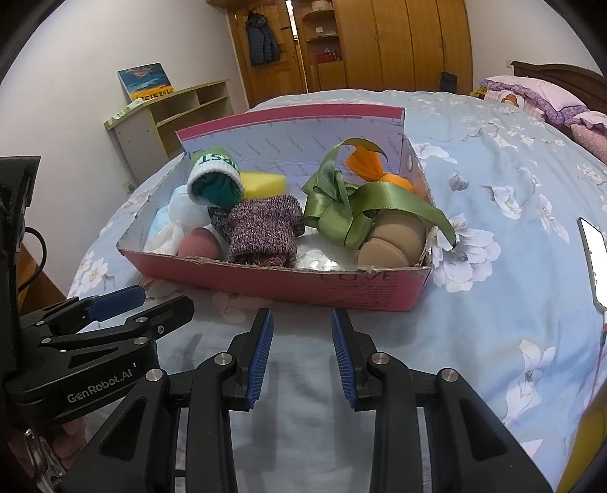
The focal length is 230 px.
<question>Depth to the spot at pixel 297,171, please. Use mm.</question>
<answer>272 mm</answer>
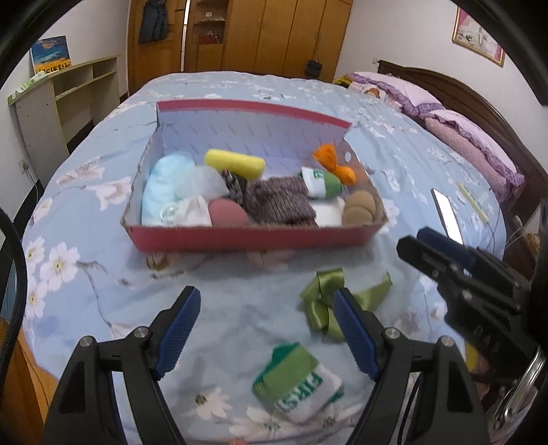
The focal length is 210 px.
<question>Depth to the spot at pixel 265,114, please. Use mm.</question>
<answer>249 mm</answer>
